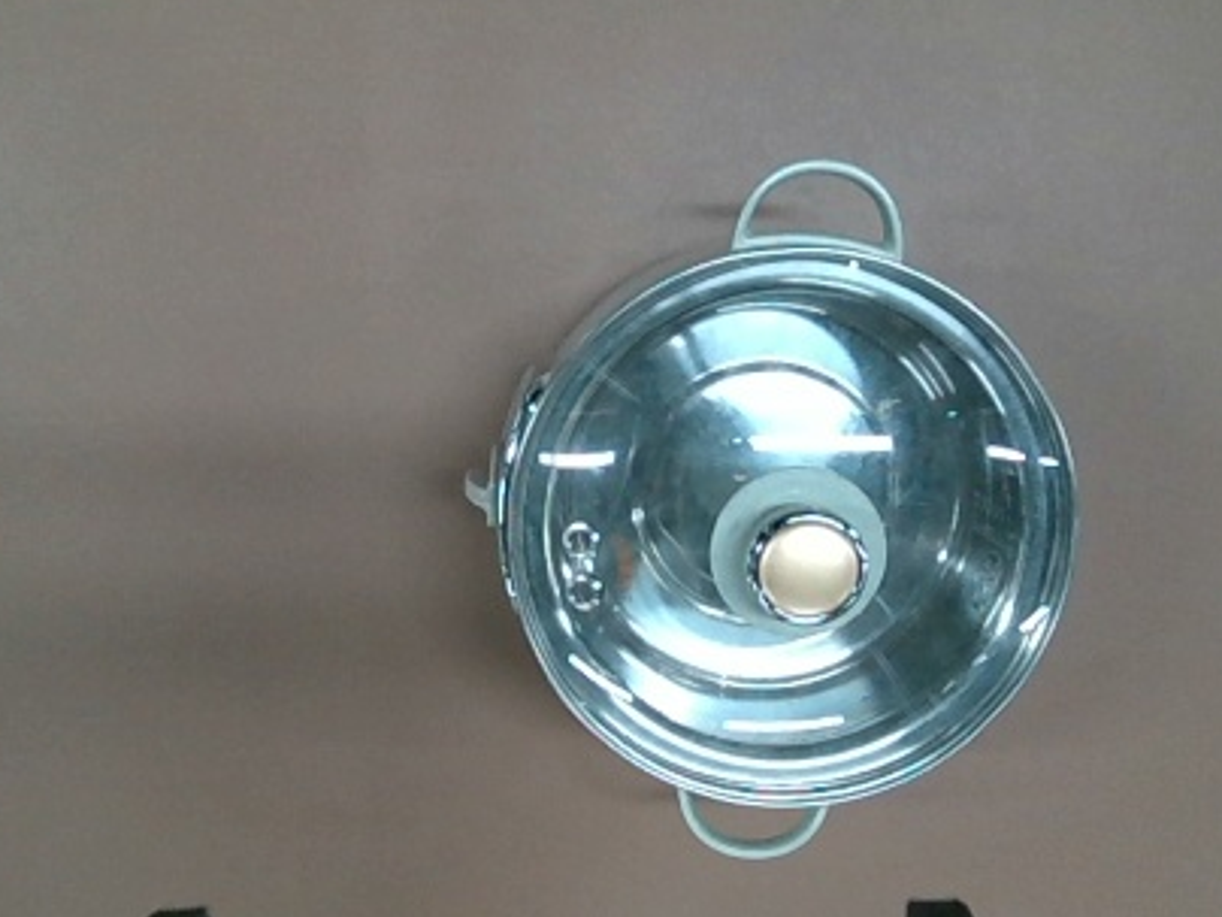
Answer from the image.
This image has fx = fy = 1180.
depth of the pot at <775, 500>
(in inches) The camera is 17.8 inches from the pot at <775, 500>.
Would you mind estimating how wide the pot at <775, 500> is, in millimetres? Close to 237 millimetres.
